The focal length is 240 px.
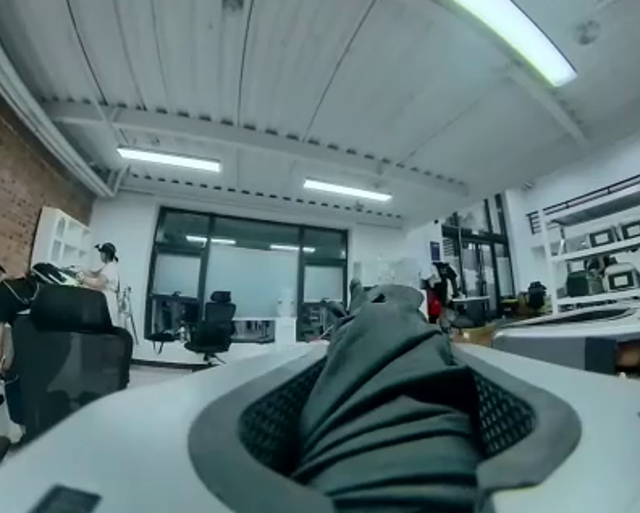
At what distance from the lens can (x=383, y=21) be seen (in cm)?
119.2

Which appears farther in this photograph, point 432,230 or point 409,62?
point 432,230

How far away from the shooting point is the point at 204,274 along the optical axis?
4.340 m

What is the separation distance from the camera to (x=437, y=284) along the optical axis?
5015mm

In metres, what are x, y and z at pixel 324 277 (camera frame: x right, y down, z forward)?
(0.074, 0.422, 4.995)

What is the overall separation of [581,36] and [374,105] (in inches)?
70.96

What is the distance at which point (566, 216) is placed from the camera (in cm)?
166.3

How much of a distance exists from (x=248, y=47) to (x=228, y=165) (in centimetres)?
207.8

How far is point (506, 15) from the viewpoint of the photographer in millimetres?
657

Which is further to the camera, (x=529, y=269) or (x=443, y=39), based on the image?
(x=529, y=269)

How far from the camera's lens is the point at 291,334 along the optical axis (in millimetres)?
4034

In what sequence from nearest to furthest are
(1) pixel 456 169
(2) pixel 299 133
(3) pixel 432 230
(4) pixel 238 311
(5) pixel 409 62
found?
1. (5) pixel 409 62
2. (2) pixel 299 133
3. (1) pixel 456 169
4. (4) pixel 238 311
5. (3) pixel 432 230

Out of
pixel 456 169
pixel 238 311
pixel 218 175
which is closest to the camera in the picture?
pixel 456 169

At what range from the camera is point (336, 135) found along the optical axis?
8.477 ft

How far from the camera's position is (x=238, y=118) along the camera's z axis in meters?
2.411

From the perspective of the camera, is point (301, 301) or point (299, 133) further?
point (301, 301)

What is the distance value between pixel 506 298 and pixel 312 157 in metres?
7.136

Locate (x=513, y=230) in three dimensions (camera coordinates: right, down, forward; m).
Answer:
(6.077, -0.695, 6.196)

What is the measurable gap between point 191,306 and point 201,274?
56.4 centimetres

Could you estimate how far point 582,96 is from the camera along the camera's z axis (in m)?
1.180

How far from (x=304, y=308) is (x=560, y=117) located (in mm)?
4844

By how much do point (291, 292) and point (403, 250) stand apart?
2590mm

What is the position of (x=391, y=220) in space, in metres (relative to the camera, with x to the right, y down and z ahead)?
(1.589, -0.788, 5.280)
